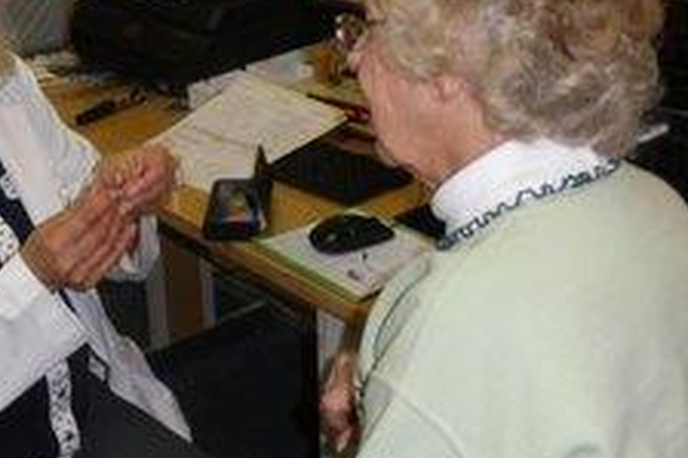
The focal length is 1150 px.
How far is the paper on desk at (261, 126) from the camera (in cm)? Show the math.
Endpoints: (179, 181), (324, 102)
True size ≈ 29.7 cm
Apparent size = √((324 − 179)² + (181 − 102)²) = 165 px
Distance = focal length × true size ÷ apparent size = 1150 × 29.7 ÷ 165 = 207.0 cm
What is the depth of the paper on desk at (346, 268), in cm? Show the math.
Endpoints: (260, 246), (433, 246)
True size ≈ 24.4 cm
Apparent size = 433 − 260 = 173 px
Distance = focal length × true size ÷ apparent size = 1150 × 24.4 ÷ 173 = 162.2 cm
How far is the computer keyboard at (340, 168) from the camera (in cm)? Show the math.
Endpoints: (281, 158), (400, 188)
True size ≈ 20.4 cm
Apparent size = √((400 − 281)² + (188 − 158)²) = 123 px
Distance = focal length × true size ÷ apparent size = 1150 × 20.4 ÷ 123 = 190.7 cm
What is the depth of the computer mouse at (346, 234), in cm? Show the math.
Endpoints: (310, 244), (389, 225)
True size ≈ 11.8 cm
Apparent size = √((389 − 310)² + (244 − 225)²) = 81 px
Distance = focal length × true size ÷ apparent size = 1150 × 11.8 ÷ 81 = 167.5 cm
